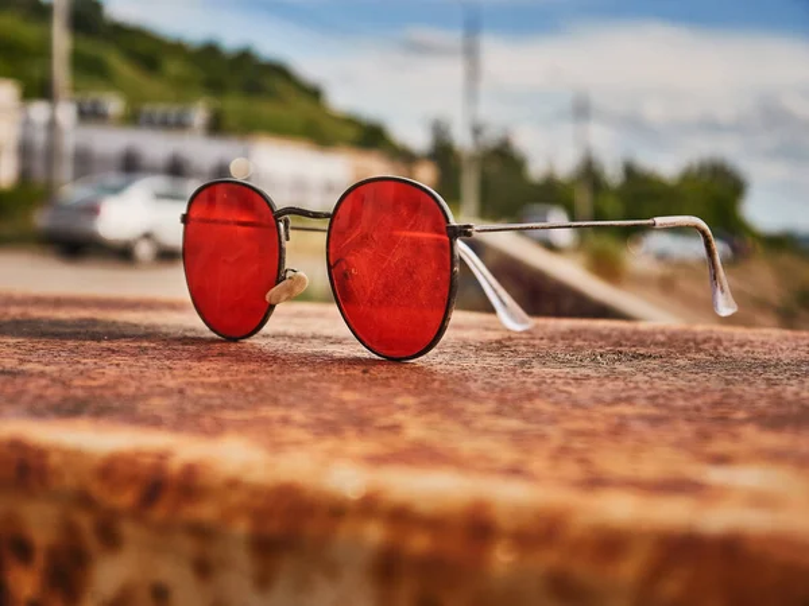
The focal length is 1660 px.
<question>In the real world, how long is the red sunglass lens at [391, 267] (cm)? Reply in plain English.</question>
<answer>Physically, the red sunglass lens at [391, 267] is about 4.7 cm in length.</answer>
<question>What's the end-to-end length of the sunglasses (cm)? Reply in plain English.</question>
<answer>From one end to the other, the sunglasses are roughly 14.5 cm.</answer>
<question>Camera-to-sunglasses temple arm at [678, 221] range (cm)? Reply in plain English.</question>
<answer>Relative to the camera, the sunglasses temple arm at [678, 221] sits at a depth of 48.0 cm.</answer>
